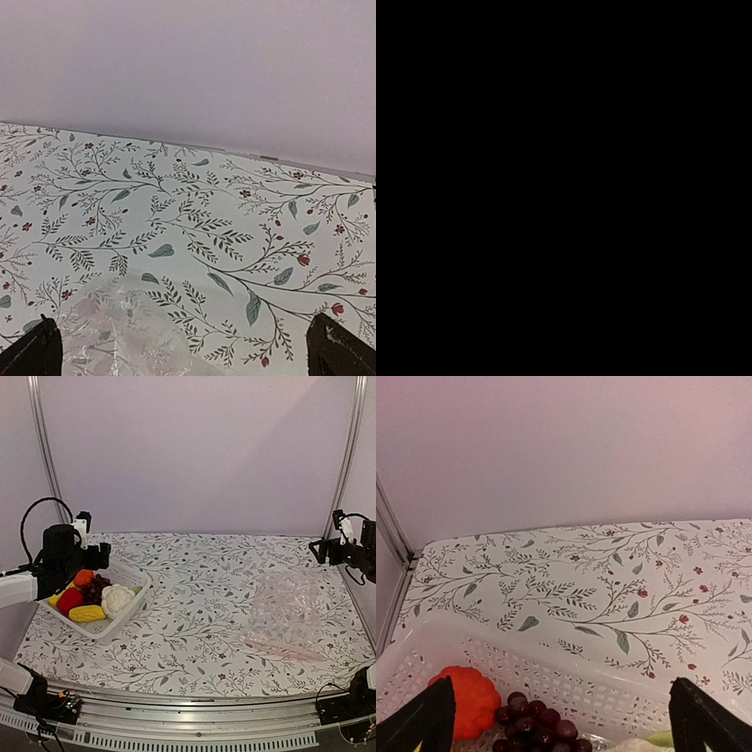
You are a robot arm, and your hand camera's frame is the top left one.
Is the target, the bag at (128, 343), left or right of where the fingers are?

left

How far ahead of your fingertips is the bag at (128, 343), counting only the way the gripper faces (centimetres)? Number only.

11.6

